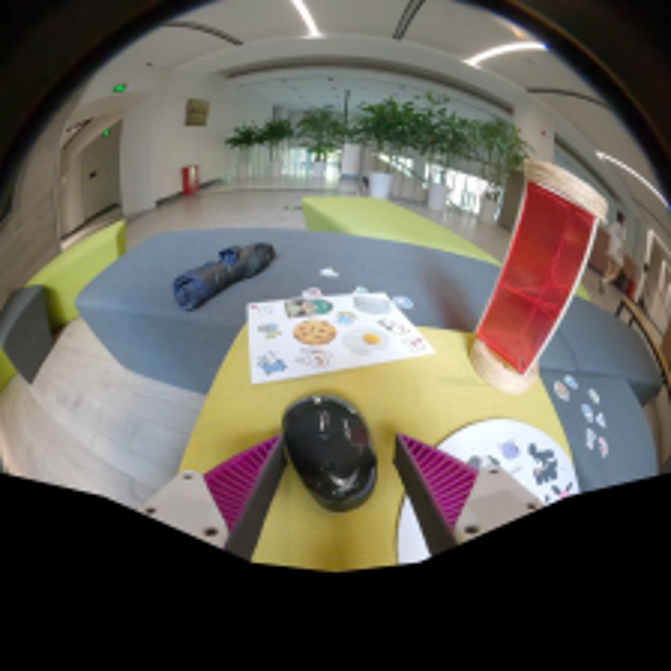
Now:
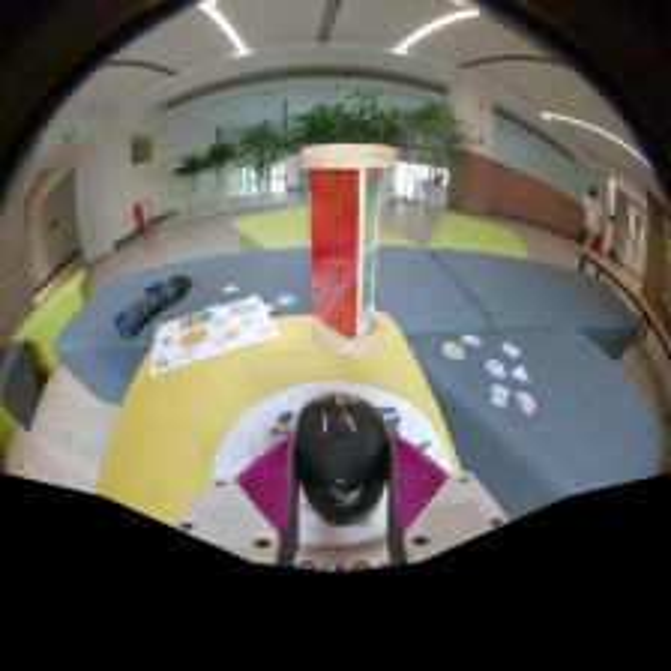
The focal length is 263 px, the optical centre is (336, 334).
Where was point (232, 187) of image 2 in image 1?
[285, 165]
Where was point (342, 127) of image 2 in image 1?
[411, 126]
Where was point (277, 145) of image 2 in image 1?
[336, 131]
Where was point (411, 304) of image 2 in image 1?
hidden
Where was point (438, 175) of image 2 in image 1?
[495, 191]
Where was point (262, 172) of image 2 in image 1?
[318, 155]
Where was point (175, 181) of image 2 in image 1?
[227, 150]
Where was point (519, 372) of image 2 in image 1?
[600, 419]
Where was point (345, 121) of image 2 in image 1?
[415, 120]
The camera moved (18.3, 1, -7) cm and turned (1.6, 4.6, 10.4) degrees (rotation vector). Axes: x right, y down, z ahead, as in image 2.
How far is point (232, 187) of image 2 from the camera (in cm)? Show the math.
In image 1: (285, 165)
Lens distortion: too large to triangulate
Depth ≈ 496.8 cm
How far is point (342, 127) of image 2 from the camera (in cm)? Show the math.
In image 1: (411, 126)
Lens distortion: too large to triangulate
Depth ≈ 284.4 cm
